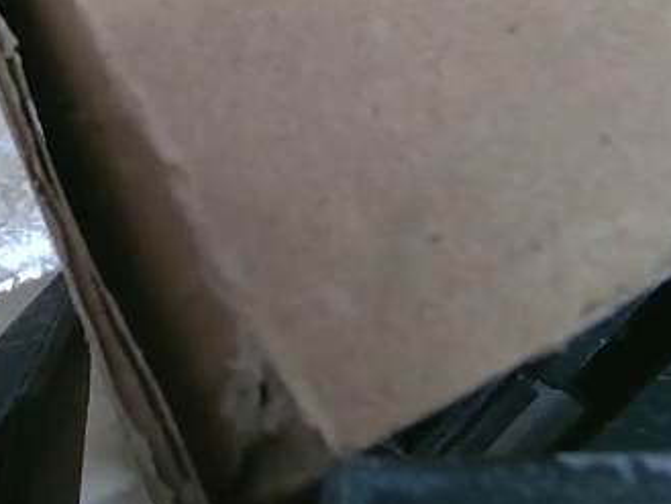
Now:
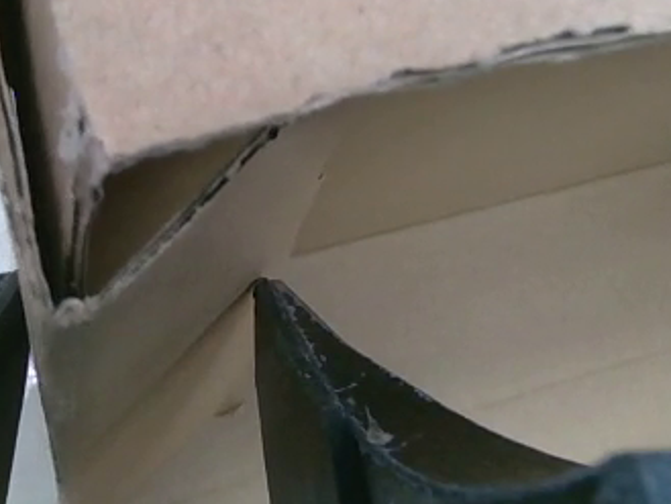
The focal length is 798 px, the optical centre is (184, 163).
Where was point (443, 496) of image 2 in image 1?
on the gripper
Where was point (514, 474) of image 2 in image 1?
on the gripper
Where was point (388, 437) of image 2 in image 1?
on the gripper
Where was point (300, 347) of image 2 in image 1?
on the gripper
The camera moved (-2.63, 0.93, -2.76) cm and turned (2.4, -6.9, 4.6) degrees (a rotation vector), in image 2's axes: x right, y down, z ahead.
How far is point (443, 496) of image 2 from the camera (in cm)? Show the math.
Match in image 1: it moves with the camera, so can't triangulate
Depth by eye ~ 4.8 cm
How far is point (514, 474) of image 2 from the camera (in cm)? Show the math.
Match in image 1: it moves with the camera, so can't triangulate
Depth by eye ~ 6.5 cm
